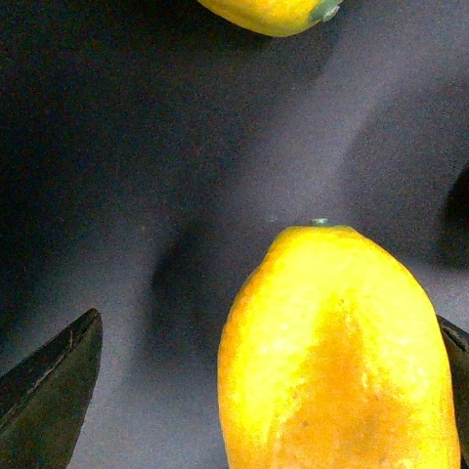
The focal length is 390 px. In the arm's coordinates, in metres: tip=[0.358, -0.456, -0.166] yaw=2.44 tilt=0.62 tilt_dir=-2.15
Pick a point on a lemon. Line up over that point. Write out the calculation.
Lemon: at (337, 353)
Where the gripper would land: (260, 326)
Error right in the picture ≈ 0.015 m
Error up in the picture ≈ -0.001 m
Picture right, in the arm's axes = (cos(yaw), sin(yaw)) = (cos(2.44), sin(2.44)) = (-0.764, 0.645)
Picture up, in the arm's axes = (-sin(yaw), cos(yaw)) = (-0.645, -0.764)
Move = error right × picture right + error up × picture up = 0.015 × (-0.764, 0.645) + (-0.001) × (-0.645, -0.764) = (-0.011, 0.010) m
Target = tip + move = (0.358, -0.456) + (-0.011, 0.010) = (0.347, -0.446) m
Distance to move = √((-0.011)² + 0.010²) = 0.015 m
Lined up already (within 0.02 m)? 0.015 < 0.02, so yes
